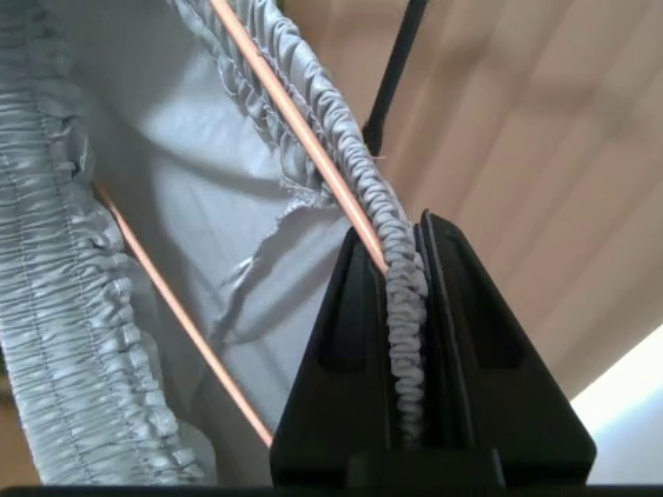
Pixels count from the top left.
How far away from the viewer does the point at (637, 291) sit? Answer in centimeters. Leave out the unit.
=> 98.6
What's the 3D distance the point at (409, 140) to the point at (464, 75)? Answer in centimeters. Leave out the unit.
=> 15.6
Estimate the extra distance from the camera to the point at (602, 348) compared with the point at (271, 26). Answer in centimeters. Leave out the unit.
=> 96.2
